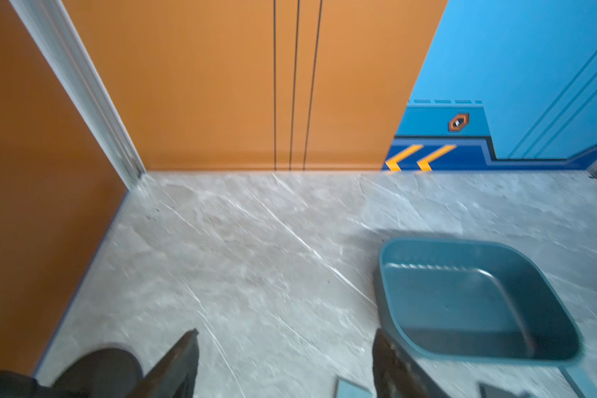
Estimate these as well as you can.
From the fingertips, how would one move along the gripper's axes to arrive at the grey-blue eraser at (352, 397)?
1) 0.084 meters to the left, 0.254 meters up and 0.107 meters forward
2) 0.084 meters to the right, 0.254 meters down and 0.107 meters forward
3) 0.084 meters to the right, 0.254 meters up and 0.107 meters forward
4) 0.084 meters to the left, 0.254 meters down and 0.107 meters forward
2)
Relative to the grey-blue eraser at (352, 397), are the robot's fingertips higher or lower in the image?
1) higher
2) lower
1)
